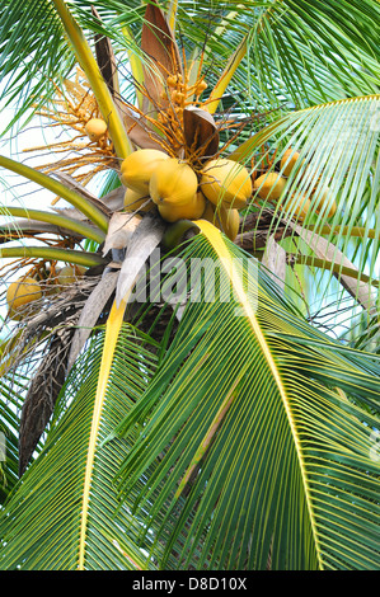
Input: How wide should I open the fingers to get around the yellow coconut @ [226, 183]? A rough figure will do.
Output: Probably around 0.2 meters.
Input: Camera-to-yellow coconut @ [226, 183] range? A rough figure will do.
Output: 4.1 meters.
